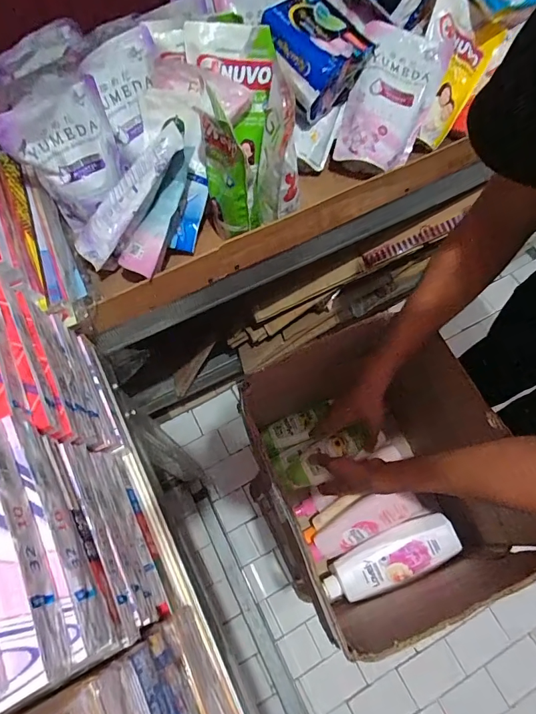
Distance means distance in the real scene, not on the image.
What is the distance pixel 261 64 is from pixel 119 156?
232 mm

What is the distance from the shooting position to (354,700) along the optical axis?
1037 millimetres

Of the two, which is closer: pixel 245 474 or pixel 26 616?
pixel 26 616

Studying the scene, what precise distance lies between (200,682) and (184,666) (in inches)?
1.43

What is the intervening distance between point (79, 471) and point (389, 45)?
28.29 inches

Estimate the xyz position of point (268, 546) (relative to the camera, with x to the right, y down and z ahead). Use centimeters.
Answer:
(0.1, 53.2, 116.8)

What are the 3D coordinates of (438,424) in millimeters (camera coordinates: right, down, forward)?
(281, 111, 689)

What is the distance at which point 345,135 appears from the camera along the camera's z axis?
64.0cm

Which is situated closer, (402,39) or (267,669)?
(402,39)

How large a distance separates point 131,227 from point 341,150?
34.0 cm

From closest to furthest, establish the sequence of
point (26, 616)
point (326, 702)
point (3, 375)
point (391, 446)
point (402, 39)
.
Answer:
point (26, 616)
point (3, 375)
point (402, 39)
point (391, 446)
point (326, 702)

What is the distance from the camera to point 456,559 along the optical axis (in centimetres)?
66.8

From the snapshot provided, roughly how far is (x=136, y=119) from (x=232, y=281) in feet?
0.861

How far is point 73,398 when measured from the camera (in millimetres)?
400

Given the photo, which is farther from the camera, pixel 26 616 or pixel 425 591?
pixel 425 591

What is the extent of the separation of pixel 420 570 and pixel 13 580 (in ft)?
2.027

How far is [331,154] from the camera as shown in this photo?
665mm

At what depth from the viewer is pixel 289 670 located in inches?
41.54

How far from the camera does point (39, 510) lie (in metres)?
0.270

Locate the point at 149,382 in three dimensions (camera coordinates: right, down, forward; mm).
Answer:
(-309, 67, 1088)

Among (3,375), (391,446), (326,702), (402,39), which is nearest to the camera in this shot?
(3,375)

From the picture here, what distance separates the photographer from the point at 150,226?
0.544 meters

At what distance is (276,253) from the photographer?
64.6 cm
